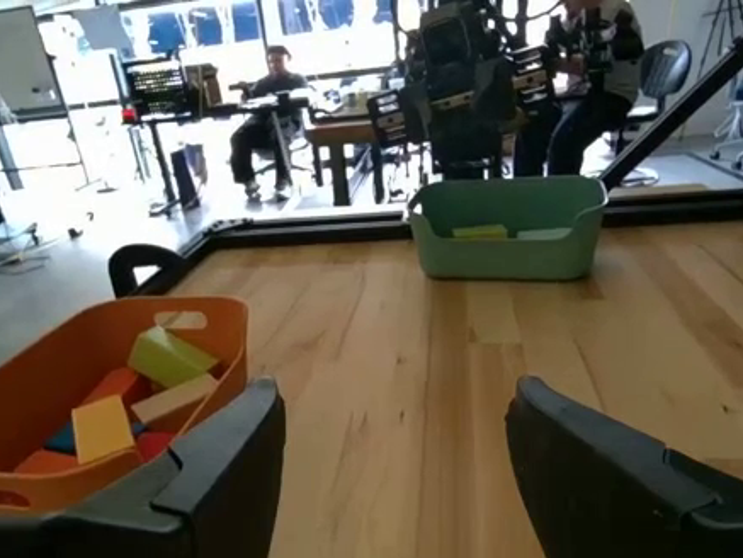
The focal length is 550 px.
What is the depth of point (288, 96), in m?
2.874
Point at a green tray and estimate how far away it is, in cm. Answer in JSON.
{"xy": [548, 210], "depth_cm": 54.4}
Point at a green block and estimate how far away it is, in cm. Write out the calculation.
Position in the image: (165, 359)
Edge pixels: (159, 382), (183, 341)
Apparent size = sqrt((183 - 159)^2 + (382 - 341)^2) = 48 px
True size ≈ 3.4 cm
Depth = focal length * true size / apparent size = 550 * 3.4 / 48 = 39.0 cm
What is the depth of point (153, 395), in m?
0.403
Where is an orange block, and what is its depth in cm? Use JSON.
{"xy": [102, 436], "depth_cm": 30.1}
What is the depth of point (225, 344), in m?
0.418
